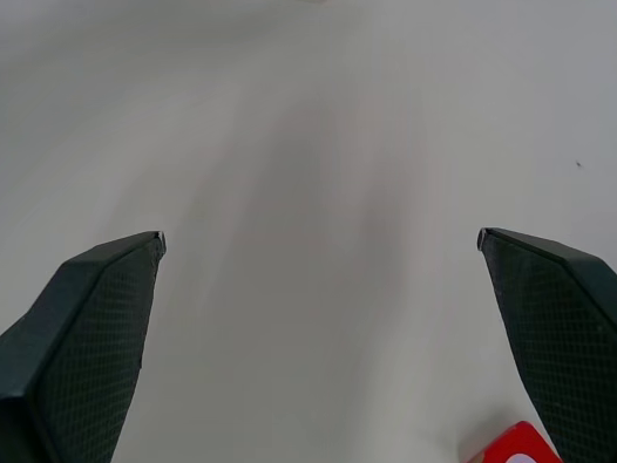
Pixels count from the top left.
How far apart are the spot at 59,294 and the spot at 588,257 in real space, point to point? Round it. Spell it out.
Eight centimetres.

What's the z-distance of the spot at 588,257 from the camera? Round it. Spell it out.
Eight centimetres.

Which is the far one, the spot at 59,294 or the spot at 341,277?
The spot at 341,277.

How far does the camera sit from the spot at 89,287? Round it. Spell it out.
Seven centimetres.

